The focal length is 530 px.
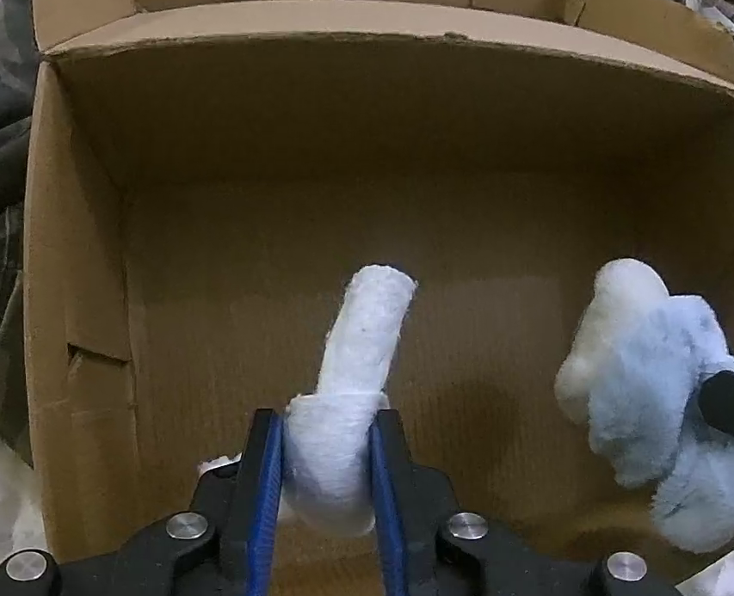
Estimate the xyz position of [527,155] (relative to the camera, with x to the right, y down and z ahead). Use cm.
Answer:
(7.9, -6.9, 24.3)

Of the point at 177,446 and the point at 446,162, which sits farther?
the point at 446,162

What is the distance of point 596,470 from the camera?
23.9cm

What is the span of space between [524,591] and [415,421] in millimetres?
166

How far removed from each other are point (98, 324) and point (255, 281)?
0.078m

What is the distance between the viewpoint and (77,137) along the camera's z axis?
0.148 metres

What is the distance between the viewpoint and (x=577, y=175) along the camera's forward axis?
272mm

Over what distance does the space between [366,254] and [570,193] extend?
12.2 cm

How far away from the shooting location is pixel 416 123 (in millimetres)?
201

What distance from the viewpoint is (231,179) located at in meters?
0.229

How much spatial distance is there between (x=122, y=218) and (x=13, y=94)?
0.110 metres

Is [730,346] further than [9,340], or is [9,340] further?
[730,346]

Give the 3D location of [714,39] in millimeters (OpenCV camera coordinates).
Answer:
(176, -125, 199)

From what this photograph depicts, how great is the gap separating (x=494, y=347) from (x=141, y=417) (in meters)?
0.161

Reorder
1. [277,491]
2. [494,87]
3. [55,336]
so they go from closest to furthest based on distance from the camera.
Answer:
[277,491], [55,336], [494,87]

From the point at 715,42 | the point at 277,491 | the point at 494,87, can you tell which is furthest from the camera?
the point at 715,42

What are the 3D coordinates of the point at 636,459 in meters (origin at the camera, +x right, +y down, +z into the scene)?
(0.093, 0.055, 0.159)

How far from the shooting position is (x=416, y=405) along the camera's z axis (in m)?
0.230

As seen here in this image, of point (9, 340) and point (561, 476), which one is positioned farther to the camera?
point (561, 476)

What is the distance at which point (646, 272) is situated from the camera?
0.177 m

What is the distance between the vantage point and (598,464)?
0.240m

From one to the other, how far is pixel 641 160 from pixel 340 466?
0.239m

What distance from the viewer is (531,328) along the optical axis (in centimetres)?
25.1
